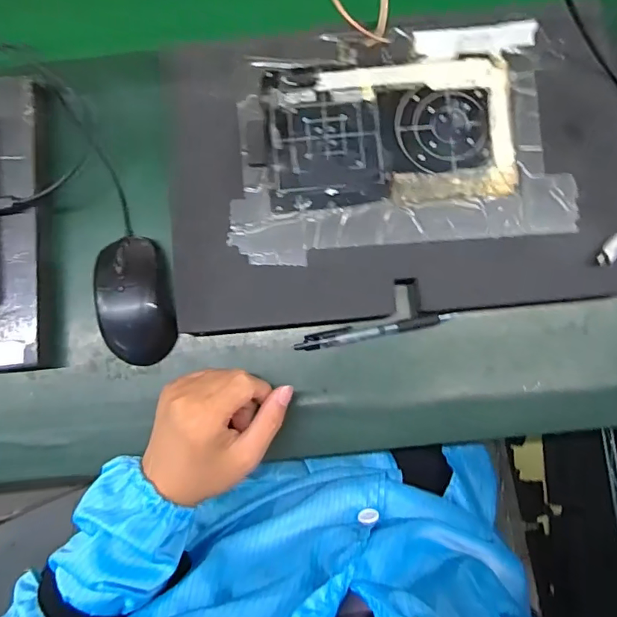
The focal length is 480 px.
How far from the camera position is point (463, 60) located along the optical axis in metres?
0.42

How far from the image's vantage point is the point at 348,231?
0.41 m

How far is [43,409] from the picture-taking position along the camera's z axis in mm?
424

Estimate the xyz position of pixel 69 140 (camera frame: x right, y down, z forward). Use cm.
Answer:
(-21.6, -15.2, 43.8)

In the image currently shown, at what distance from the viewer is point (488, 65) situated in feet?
1.36

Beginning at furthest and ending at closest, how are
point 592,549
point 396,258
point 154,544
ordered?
point 592,549 → point 396,258 → point 154,544

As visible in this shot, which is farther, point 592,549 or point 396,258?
point 592,549

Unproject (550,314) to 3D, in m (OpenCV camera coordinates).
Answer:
(0.210, 0.006, 0.421)

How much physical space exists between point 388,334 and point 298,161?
0.17 m

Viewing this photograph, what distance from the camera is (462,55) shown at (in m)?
0.42

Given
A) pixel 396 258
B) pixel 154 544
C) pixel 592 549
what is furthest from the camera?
pixel 592 549

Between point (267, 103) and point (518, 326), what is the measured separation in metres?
0.29

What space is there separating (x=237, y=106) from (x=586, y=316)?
35.3 cm

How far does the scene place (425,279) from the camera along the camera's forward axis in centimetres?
41.2

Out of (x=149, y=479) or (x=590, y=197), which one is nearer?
(x=149, y=479)

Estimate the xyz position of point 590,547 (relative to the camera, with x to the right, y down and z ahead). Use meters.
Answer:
(0.472, 0.401, 0.811)

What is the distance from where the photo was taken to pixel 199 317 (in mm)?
406

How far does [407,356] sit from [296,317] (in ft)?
0.34

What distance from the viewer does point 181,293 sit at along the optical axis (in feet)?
1.34

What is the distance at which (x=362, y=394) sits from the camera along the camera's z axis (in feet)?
1.40

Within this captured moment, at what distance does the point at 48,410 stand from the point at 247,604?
23.7 cm

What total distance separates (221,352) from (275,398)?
0.275 feet

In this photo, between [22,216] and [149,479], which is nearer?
[149,479]
